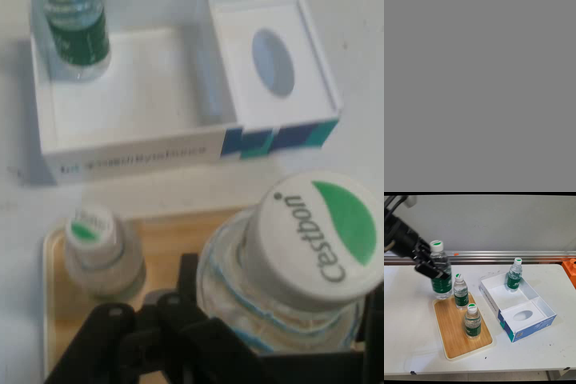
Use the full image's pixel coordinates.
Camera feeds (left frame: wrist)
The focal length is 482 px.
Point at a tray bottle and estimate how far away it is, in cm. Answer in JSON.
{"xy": [94, 247], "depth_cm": 30.8}
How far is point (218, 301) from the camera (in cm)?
14.1
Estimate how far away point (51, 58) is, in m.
0.58
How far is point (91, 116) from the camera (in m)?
0.55
